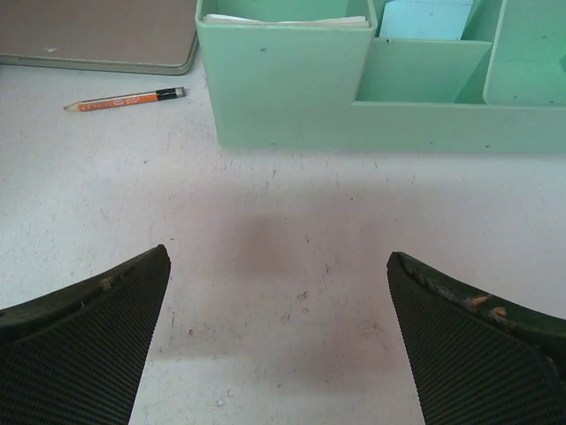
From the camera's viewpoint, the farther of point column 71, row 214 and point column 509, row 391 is point column 71, row 214.
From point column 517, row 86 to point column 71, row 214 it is 29.9 cm.
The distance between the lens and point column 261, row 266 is 20.2 cm.
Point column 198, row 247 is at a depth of 20.6 cm.
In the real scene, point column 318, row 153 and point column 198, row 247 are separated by 10.3 cm, point to point.
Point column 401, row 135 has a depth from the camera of 22.7 cm.
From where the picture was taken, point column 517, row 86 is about 23.2 cm away.
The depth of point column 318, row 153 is 24.1 cm.
